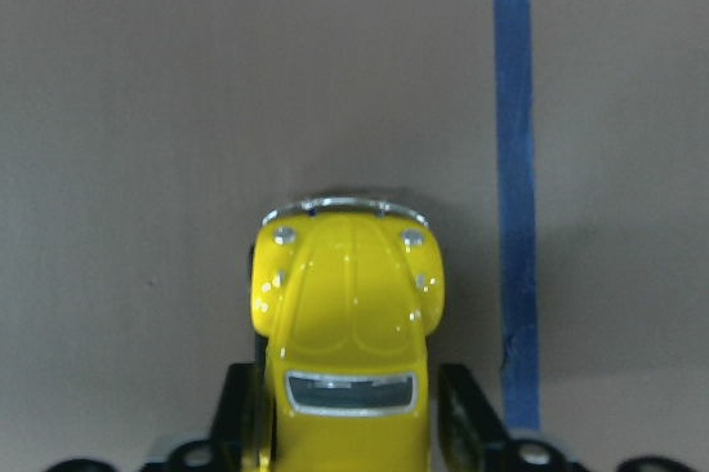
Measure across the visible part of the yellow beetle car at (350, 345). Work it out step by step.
Real size ≈ 3.6 cm
Edge pixels: (267, 343), (425, 348)
Size in pixels = √((425 − 267)² + (348 − 343)²) = 158 px
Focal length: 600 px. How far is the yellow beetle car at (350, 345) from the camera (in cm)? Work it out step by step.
Depth = focal length × real size / size in pixels = 600 × 3.6 / 158 = 13.7 cm
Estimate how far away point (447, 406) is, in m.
0.147
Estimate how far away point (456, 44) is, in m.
0.166
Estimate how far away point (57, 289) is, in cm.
16.8
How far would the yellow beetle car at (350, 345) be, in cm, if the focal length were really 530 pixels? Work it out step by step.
Depth = focal length × real size / size in pixels = 530 × 3.6 / 158 = 12.1 cm
